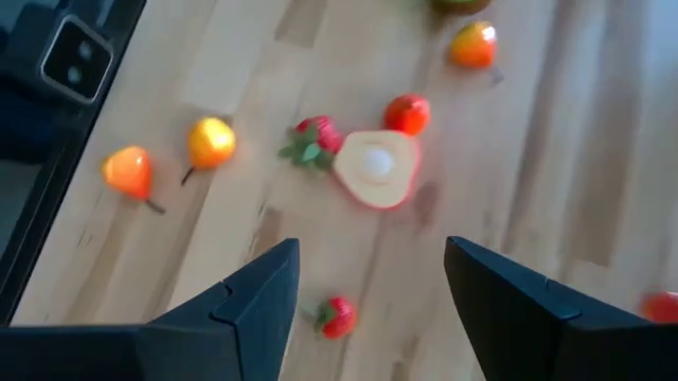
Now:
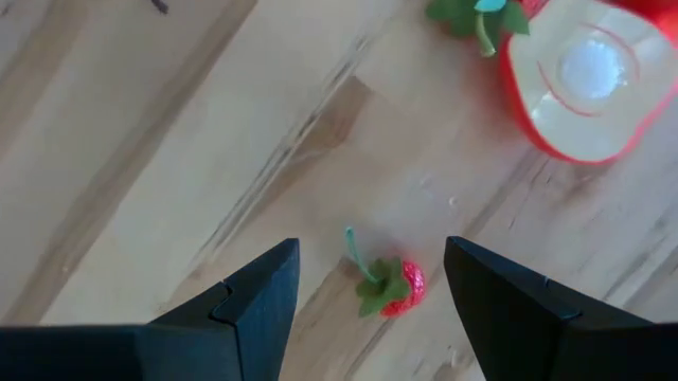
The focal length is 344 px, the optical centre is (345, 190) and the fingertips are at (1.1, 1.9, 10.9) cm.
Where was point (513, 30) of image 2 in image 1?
[332, 160]
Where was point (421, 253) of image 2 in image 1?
[347, 289]
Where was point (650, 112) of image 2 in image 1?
[415, 170]
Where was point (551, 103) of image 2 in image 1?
[364, 185]
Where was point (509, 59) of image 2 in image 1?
[336, 173]
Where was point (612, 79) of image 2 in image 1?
[389, 163]
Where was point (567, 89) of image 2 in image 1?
[369, 176]
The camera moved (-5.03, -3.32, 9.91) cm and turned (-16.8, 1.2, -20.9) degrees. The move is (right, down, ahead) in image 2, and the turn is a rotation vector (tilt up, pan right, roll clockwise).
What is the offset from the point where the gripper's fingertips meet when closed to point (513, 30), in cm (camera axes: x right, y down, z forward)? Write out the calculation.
Same point in image 1: (332, 160)
Lens distortion: small
With the camera's turn undone = (332, 160) rotated by (16.8, -1.2, 20.9) degrees = (355, 50)
Disparity in x = 355 - 513 = -158 px
Pixels from centre = 355 - 345 = 10 px
Depth = (focal length * move right - pixels from centre * move ahead) / disparity = (344 * (-5.03) - 10 * 9.91) / (-158) = (-1730.32 - 99.1) / (-158) = -1829.42 / (-158) = 11.6 cm
Right of the camera = (x - centre x) * depth / focal length = (513 - 345) * 11.6 / 344 = 5.7 cm
Down from the camera = (y - centre y) * depth / focal length = (30 - 190) * 11.6 / 344 = -5.4 cm
From the fingertips = (right, down, depth) - fingertips = (5.7, -5.4, 11.6) - (1.1, 1.9, 10.9) = (4.6, -7.3, 0.7) cm
Between the fingers? no
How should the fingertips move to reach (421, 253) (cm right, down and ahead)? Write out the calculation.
Same point in image 1: (347, 289)
Lens distortion: small
With the camera's turn undone = (347, 289) rotated by (16.8, -1.2, 20.9) degrees = (324, 181)
Disparity in x = 324 - 421 = -97 px
Pixels from centre = 324 - 345 = -21 px
Depth = (focal length * move right - pixels from centre * move ahead) / disparity = (344 * (-5.03) - (-21) * 9.91) / (-97) = (-1730.32 - (-208.11)) / (-97) = -1522.21 / (-97) = 15.7 cm
Right of the camera = (x - centre x) * depth / focal length = (421 - 345) * 15.7 / 344 = 3.5 cm
Down from the camera = (y - centre y) * depth / focal length = (253 - 190) * 15.7 / 344 = 2.9 cm
From the fingertips = (right, down, depth) - fingertips = (3.5, 2.9, 15.7) - (1.1, 1.9, 10.9) = (2.4, 1.0, 4.8) cm
Between the fingers? no
